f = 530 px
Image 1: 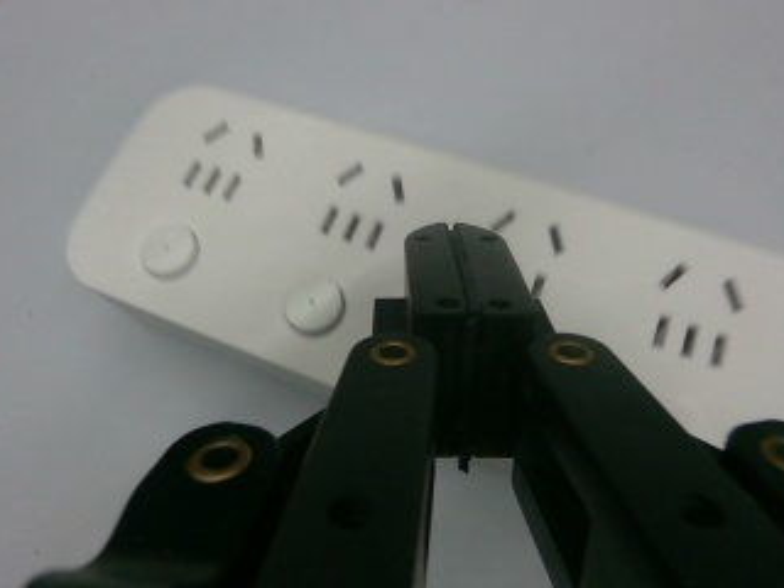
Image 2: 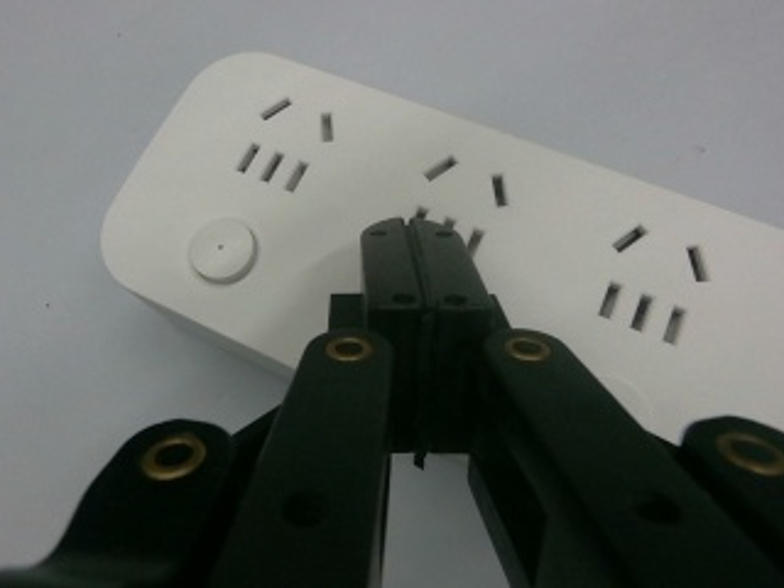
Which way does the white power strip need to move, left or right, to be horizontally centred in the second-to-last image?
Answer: right
